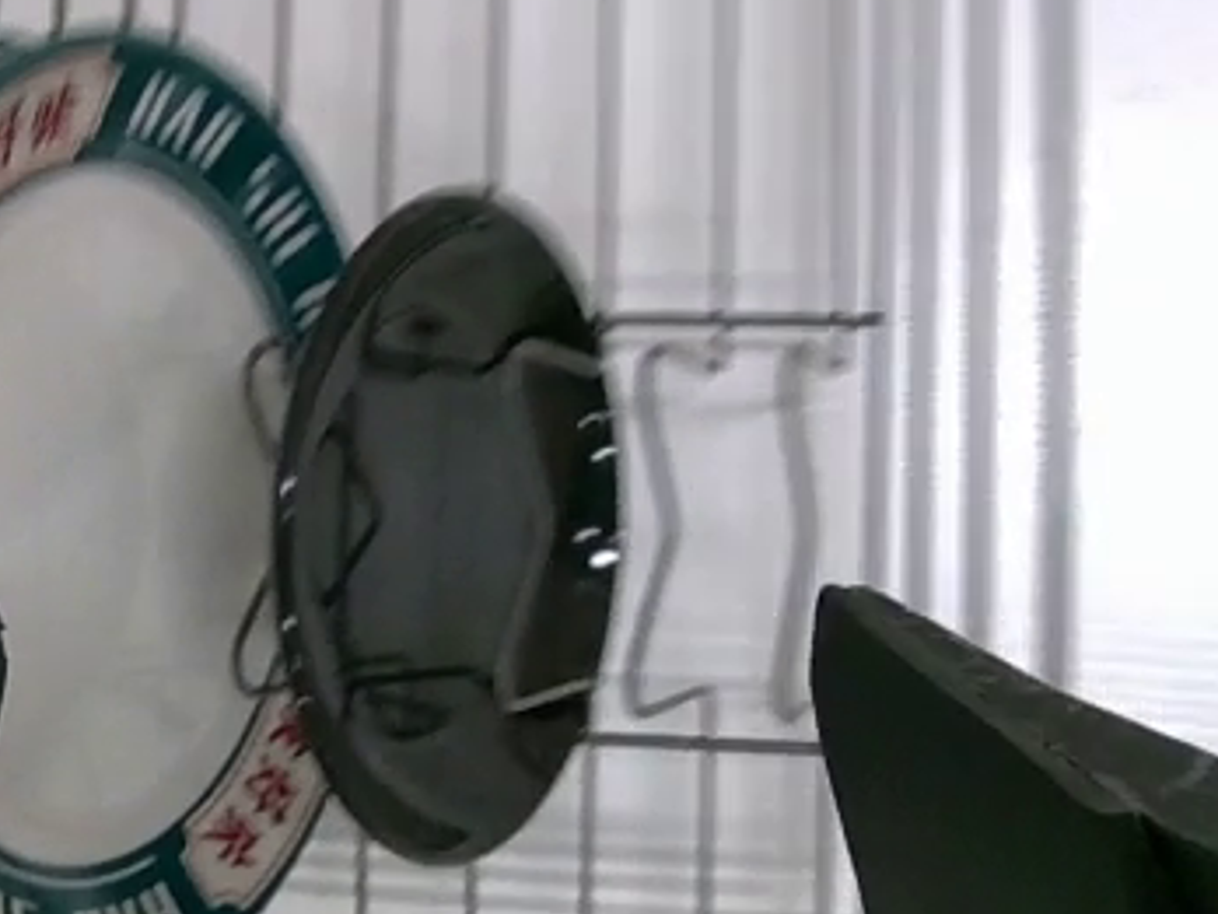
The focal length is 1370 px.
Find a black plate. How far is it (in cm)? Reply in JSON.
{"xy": [449, 537], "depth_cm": 28.7}
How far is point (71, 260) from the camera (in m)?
0.276
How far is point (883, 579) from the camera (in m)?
0.367
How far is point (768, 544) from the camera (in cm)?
37.2
